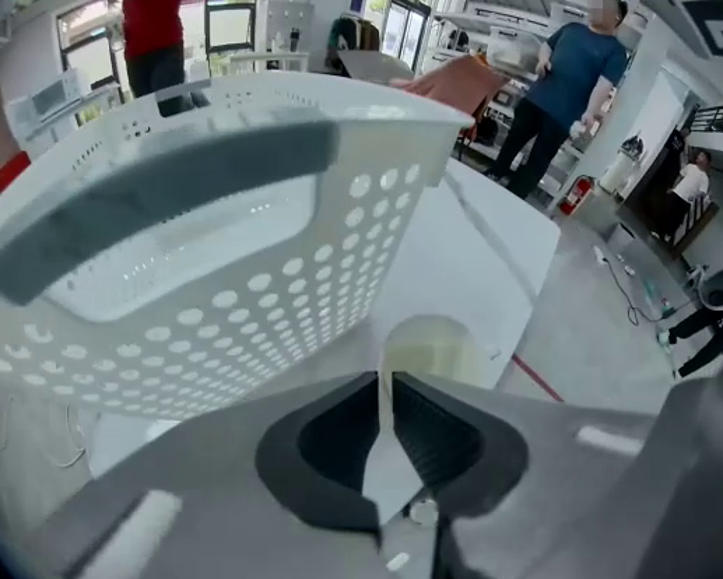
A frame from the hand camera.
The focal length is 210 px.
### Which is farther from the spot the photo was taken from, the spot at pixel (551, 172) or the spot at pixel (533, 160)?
The spot at pixel (551, 172).

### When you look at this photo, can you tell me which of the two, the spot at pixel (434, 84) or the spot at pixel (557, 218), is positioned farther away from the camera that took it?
The spot at pixel (557, 218).

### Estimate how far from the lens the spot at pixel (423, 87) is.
0.937 meters.

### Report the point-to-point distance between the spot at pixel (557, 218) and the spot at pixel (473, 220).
1.889 meters.

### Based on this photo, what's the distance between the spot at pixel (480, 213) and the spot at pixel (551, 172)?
2.335 meters.

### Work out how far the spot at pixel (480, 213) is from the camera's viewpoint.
0.410 meters.

